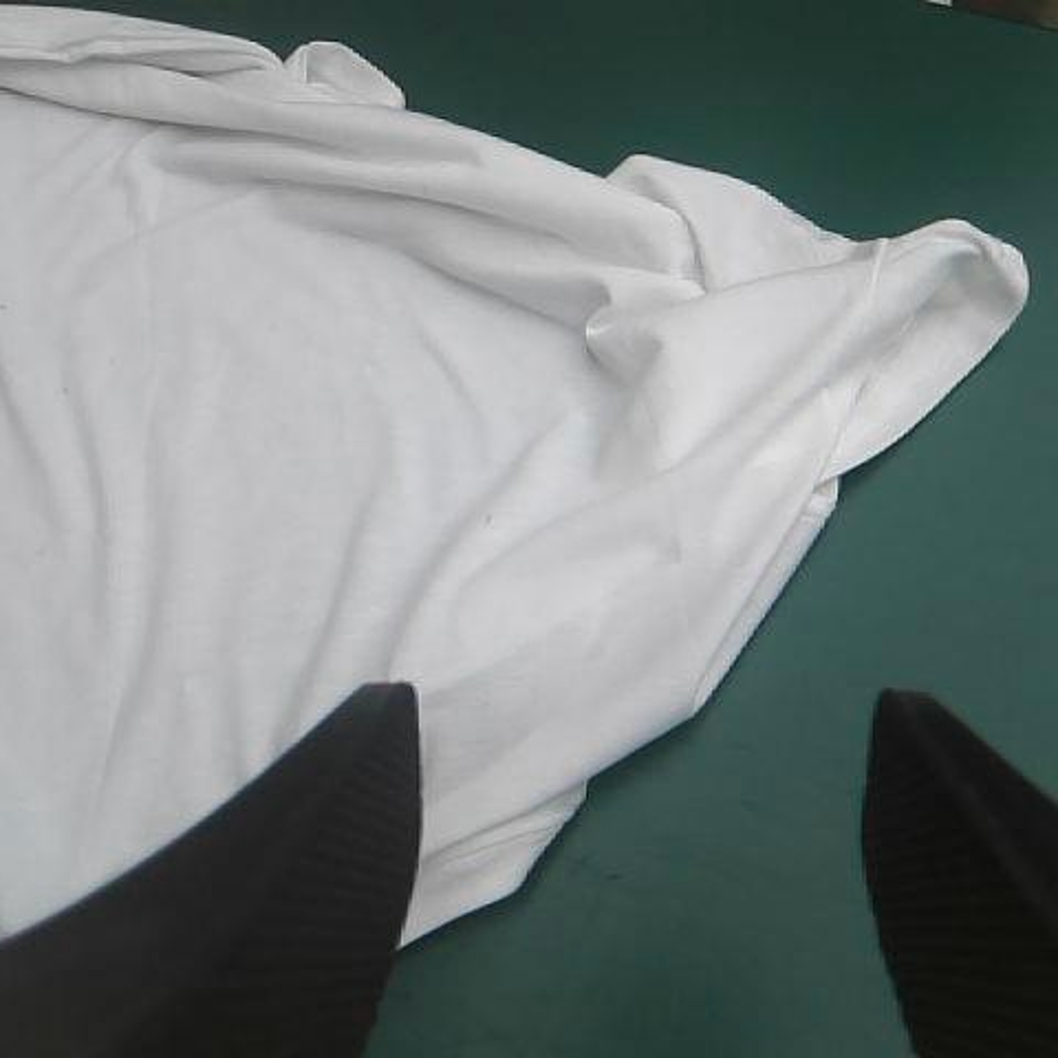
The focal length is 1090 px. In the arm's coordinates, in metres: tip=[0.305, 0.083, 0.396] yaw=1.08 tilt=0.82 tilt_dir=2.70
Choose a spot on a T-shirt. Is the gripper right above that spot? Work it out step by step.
T-shirt: pixel (329, 391)
Spot straight below the gripper: (669, 943)
Error right in the image ≈ -0.155 m
Error up in the image ≈ 0.229 m
Image right, in the arm's axes = (cos(yaw), sin(yaw)) = (cos(1.08), sin(1.08)) = (0.471, 0.882)
Image up, in the arm's axes = (-sin(yaw), cos(yaw)) = (-0.882, 0.471)
Move = error right × image right + error up × image up = -0.155 × (0.471, 0.882) + 0.229 × (-0.882, 0.471) = (-0.275, -0.029) m
Goal = tip + move = (0.305, 0.083) + (-0.275, -0.029) = (0.030, 0.054) m
Distance to move = √((-0.275)² + (-0.029)²) = 0.277 m
Lined up (within 0.02 m)? 0.277 ≥ 0.02, so no
